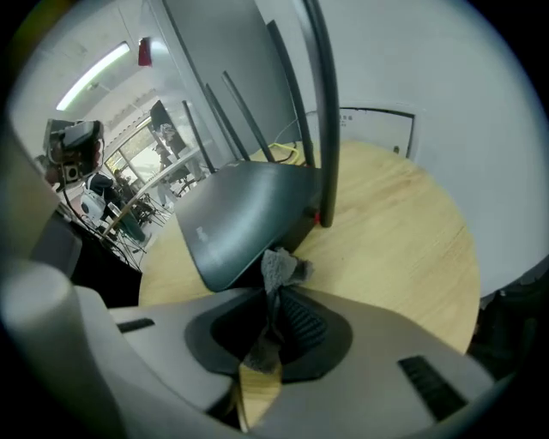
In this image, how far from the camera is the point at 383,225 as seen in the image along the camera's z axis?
12.3cm

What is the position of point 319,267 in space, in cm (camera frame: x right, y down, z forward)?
(4.4, 4.8, 11.9)

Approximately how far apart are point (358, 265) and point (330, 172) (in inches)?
3.56

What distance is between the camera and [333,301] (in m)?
0.069

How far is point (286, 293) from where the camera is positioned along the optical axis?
0.086 m

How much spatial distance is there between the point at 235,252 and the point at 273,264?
0.107ft

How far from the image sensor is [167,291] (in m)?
0.148

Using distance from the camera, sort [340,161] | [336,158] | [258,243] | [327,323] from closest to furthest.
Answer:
1. [327,323]
2. [336,158]
3. [258,243]
4. [340,161]

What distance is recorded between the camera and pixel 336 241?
13.1cm

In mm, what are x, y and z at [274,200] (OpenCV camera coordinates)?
(0, -19, 133)

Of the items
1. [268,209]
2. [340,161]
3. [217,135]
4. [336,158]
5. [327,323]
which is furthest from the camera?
[217,135]

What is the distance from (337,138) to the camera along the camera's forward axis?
0.216 ft

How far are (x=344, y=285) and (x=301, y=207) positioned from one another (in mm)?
81

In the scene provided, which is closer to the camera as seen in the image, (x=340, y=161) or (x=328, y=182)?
(x=328, y=182)

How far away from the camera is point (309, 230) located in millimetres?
143

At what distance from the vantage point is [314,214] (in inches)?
5.25

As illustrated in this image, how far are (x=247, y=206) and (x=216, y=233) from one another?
0.144 feet

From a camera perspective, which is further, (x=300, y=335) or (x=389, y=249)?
(x=389, y=249)

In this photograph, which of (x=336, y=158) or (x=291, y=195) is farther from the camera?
(x=291, y=195)

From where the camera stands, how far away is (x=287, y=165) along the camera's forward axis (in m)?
0.177

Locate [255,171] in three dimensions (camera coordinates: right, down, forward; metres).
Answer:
(-0.030, -0.073, 0.195)

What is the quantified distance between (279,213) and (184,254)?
7.37 inches

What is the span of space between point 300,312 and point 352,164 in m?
0.262
